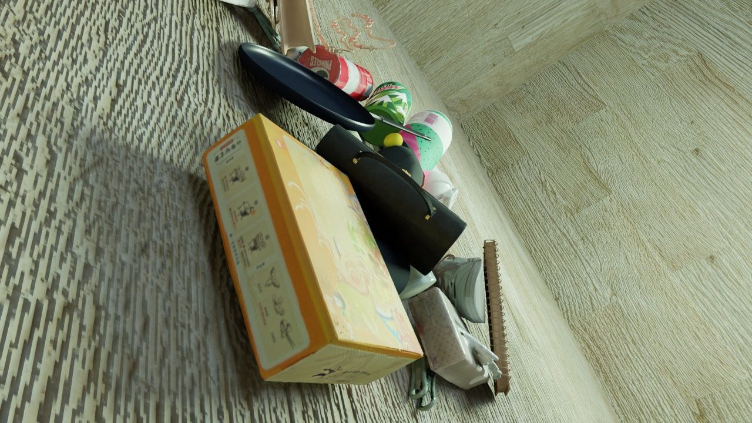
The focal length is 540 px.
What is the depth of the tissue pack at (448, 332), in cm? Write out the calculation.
Opposite edges: (411, 298), (484, 383)
Actual size across the view ≈ 14.2 cm
Apparent size = √((484 − 411)² + (383 − 298)²) = 112 px
Depth = focal length × actual size / apparent size = 540 × 14.2 / 112 = 68.5 cm
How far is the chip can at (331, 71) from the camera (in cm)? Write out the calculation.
Opposite edges: (304, 50), (371, 93)
Actual size across the view ≈ 14.0 cm
Apparent size = √((371 − 304)² + (93 − 50)²) = 80 px
Depth = focal length × actual size / apparent size = 540 × 14.0 / 80 = 94.5 cm
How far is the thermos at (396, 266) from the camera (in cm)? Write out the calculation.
Opposite edges: (338, 125), (412, 296)
Actual size across the view ≈ 24.0 cm
Apparent size = √((412 − 338)² + (296 − 125)²) = 186 px
Depth = focal length × actual size / apparent size = 540 × 24.0 / 186 = 69.7 cm
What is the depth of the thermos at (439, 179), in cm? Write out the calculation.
Opposite edges: (386, 137), (455, 200)
Actual size across the view ≈ 18.4 cm
Apparent size = √((455 − 386)² + (200 − 137)²) = 93 px
Depth = focal length × actual size / apparent size = 540 × 18.4 / 93 = 106.8 cm
